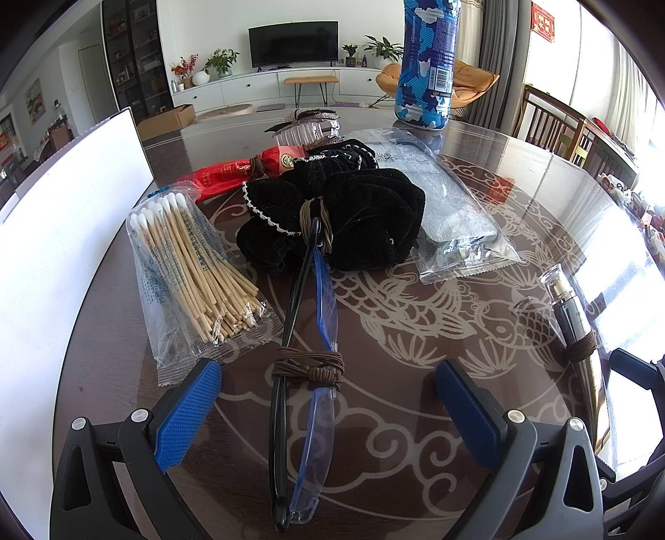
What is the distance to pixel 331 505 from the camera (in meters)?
0.074

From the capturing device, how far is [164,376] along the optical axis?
0.340 ft

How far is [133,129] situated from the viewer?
167 mm

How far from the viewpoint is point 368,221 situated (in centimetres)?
11.8

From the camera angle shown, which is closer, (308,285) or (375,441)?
(375,441)

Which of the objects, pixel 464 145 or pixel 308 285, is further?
pixel 464 145

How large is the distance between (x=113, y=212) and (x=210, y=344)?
17.6 cm

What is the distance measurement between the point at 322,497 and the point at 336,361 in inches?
2.33

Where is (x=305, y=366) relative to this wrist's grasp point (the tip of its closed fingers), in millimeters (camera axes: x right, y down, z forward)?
(-8, -3, -30)

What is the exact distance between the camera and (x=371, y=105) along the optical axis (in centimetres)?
165.6

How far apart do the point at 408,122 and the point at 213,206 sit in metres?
0.292

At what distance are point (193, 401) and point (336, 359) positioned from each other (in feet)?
0.194

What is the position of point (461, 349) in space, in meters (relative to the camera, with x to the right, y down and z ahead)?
(0.068, 0.031, 0.113)

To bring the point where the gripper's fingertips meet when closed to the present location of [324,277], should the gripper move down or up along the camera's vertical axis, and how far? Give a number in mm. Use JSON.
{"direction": "up", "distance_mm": 39}

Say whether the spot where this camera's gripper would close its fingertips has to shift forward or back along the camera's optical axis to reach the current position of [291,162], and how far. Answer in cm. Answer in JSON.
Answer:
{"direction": "forward", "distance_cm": 5.8}

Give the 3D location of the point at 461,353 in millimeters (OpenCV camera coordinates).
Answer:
(68, 33, 112)

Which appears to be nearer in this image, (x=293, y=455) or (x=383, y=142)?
(x=293, y=455)

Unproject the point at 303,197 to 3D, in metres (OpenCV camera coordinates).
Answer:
(-0.011, -0.045, 0.120)

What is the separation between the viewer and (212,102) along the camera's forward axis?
1.919m

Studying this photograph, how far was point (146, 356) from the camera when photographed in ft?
0.360

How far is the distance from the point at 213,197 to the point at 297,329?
0.143 meters

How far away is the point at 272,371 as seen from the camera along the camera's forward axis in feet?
0.336

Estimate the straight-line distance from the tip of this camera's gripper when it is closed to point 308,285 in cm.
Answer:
3.8

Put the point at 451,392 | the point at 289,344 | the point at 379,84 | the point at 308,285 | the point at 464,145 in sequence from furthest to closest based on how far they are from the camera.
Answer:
the point at 379,84
the point at 464,145
the point at 308,285
the point at 289,344
the point at 451,392

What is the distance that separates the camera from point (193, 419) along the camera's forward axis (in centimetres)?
7.5

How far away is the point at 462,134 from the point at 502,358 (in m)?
0.366

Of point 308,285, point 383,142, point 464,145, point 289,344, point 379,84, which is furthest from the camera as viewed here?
point 379,84
